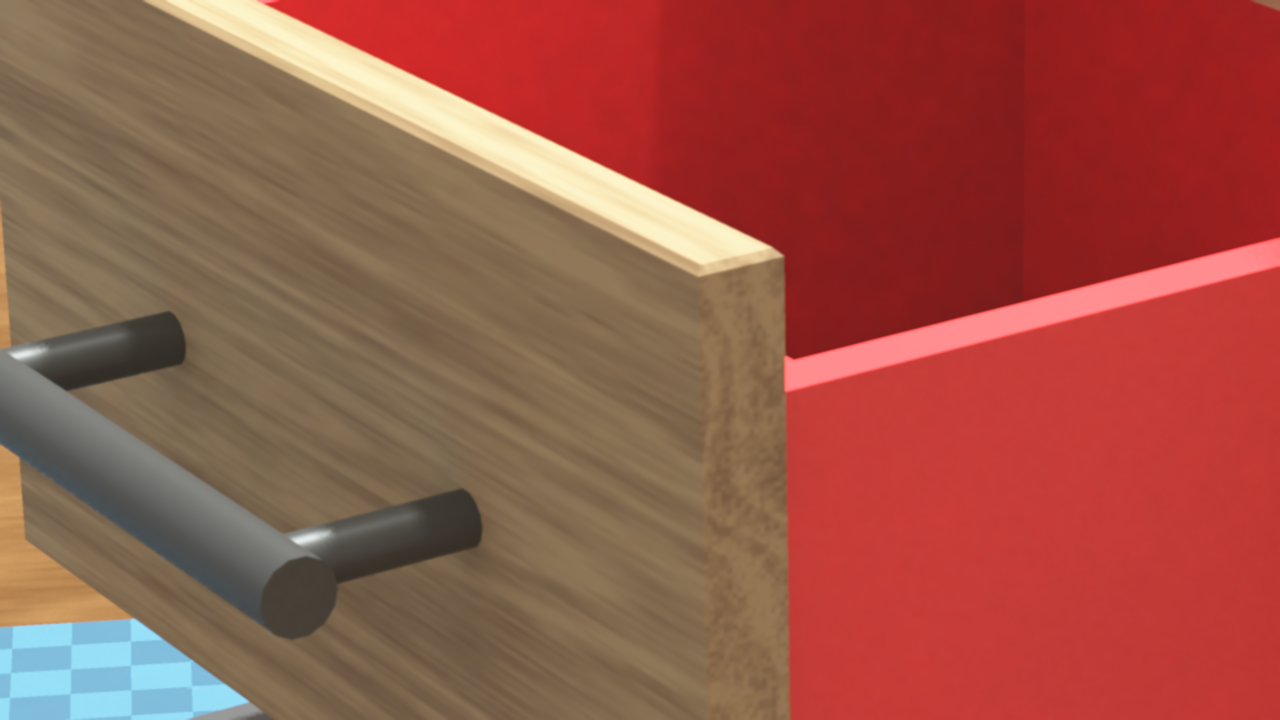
Q1. Please identify which of the spot at column 792, row 459 and the spot at column 1063, row 274 is nearest the camera.
A1. the spot at column 792, row 459

Q2. is the spot at column 561, row 119 closer than 400 millimeters to the camera
True or false?
A2. false

Q3. distance from camera to the spot at column 66, row 34? Answer in mm.
A3. approx. 691 millimeters

